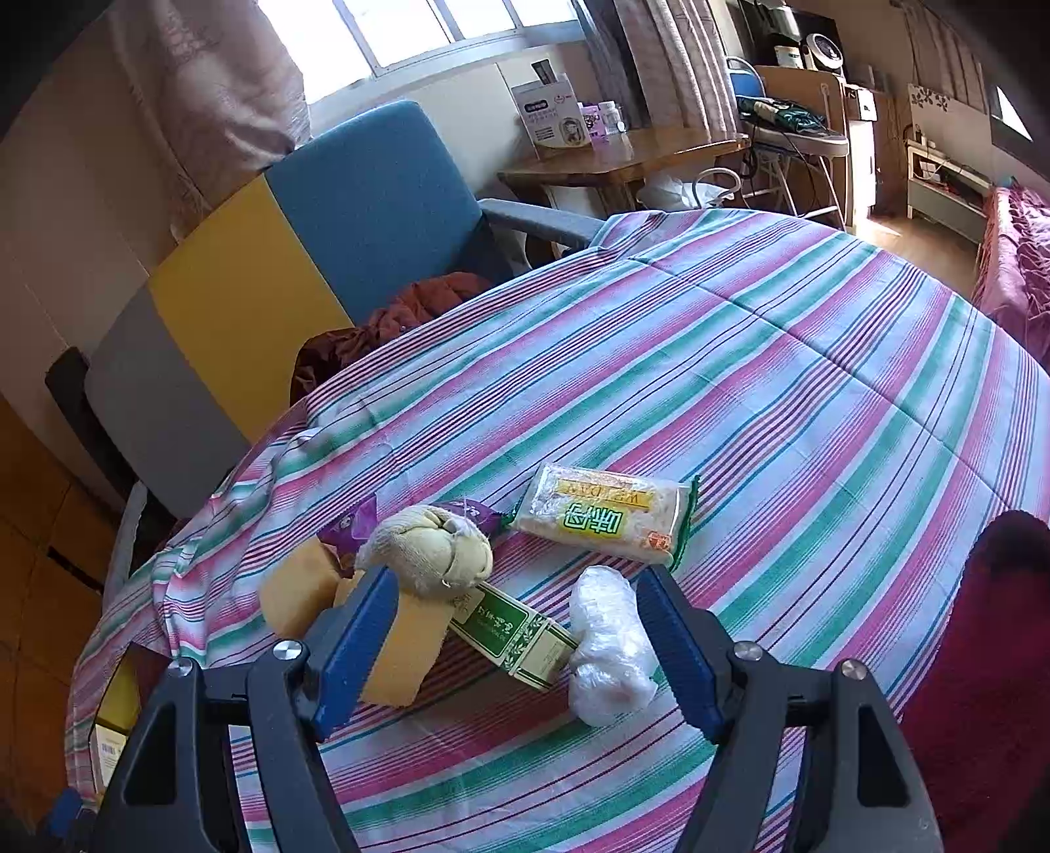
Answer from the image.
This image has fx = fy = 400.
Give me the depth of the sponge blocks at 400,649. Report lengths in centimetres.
around 16 cm

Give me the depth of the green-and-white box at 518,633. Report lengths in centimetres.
around 17 cm

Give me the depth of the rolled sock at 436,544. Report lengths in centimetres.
around 18 cm

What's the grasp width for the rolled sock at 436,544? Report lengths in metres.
around 0.06 m

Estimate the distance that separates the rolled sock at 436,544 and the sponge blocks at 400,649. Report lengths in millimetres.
around 52 mm

